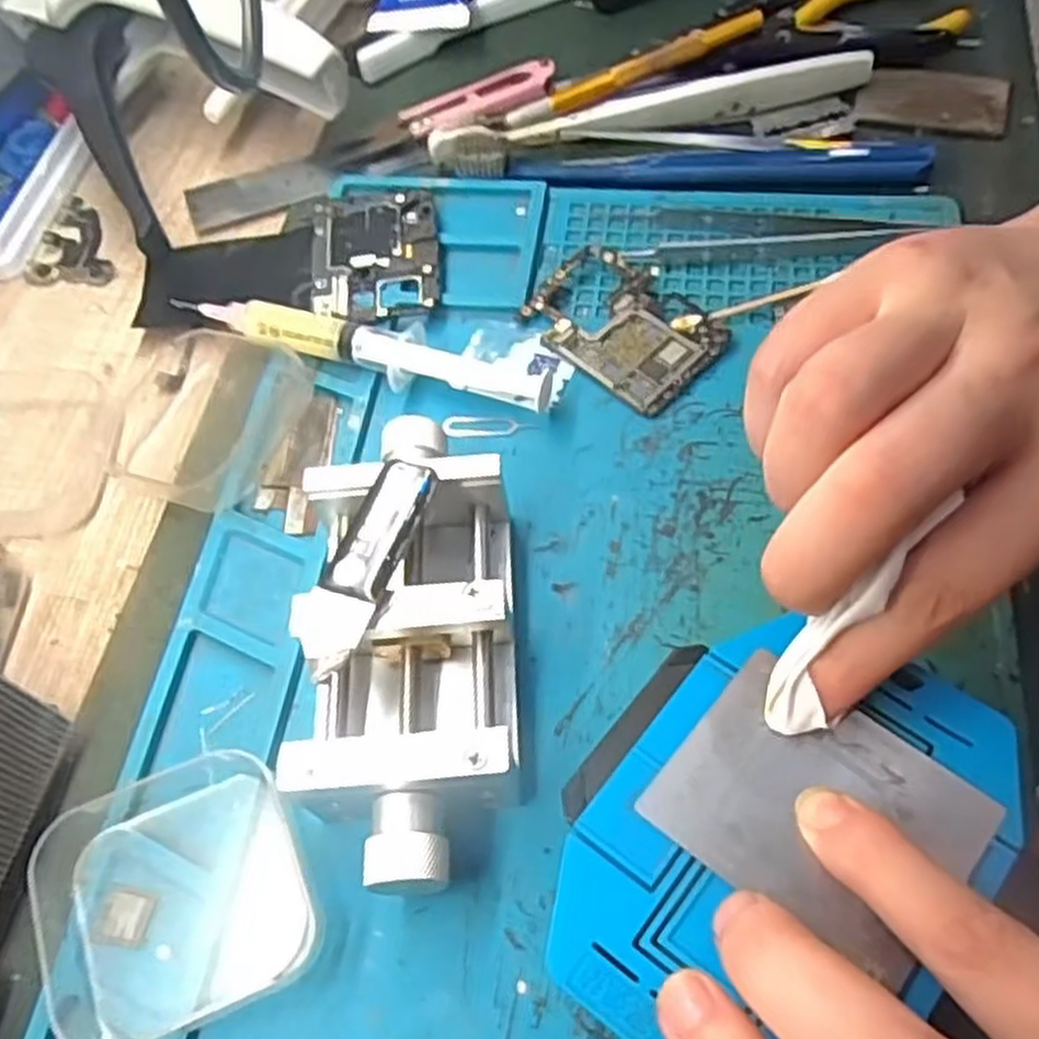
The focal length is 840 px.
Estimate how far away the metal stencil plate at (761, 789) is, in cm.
20.0
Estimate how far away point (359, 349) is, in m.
0.284
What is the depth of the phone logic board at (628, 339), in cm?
29.9
